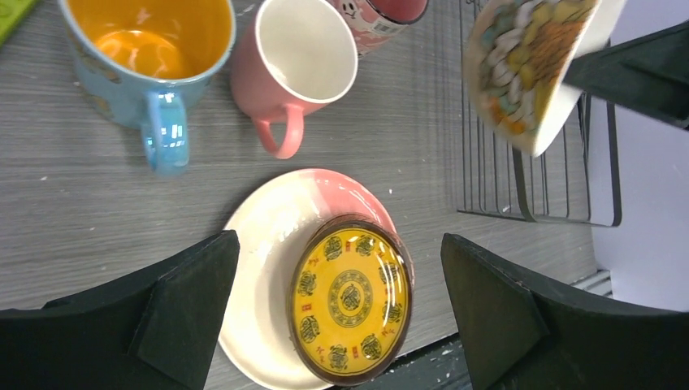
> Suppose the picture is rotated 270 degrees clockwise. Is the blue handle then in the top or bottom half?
bottom
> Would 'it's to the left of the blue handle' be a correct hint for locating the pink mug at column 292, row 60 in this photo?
no
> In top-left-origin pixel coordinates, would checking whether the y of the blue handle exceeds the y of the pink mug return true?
yes
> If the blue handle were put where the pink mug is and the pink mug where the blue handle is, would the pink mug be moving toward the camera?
yes
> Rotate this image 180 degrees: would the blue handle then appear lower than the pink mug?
no
